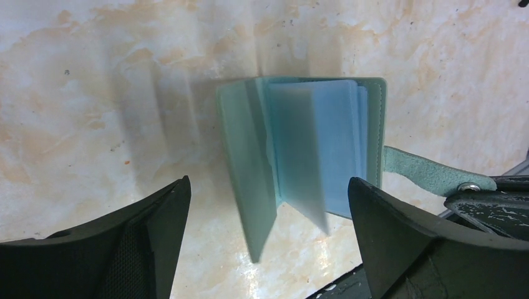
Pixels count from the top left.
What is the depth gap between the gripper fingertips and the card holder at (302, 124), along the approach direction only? 3.5 centimeters
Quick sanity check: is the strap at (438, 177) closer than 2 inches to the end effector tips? No
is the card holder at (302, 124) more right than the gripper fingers Yes
